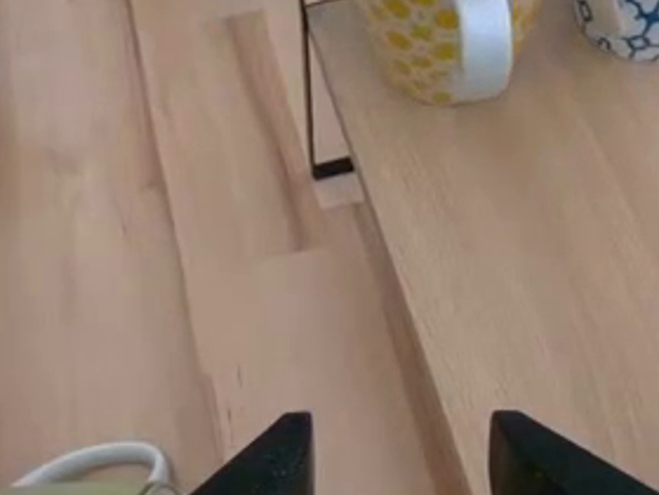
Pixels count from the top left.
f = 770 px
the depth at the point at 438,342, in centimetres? around 29.8 cm
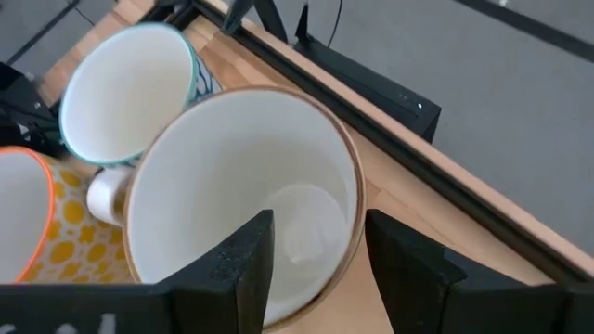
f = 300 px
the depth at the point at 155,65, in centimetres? around 17.4 cm
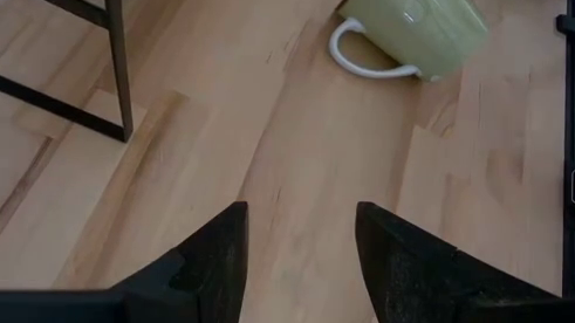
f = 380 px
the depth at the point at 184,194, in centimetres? around 29.2 cm
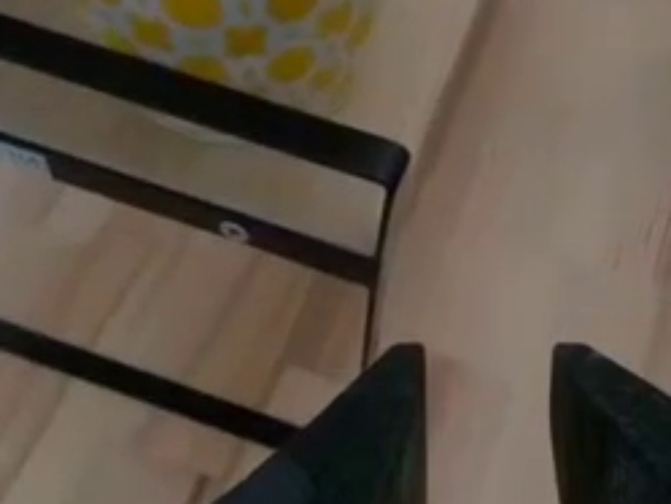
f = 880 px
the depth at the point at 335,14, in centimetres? around 18.4 cm
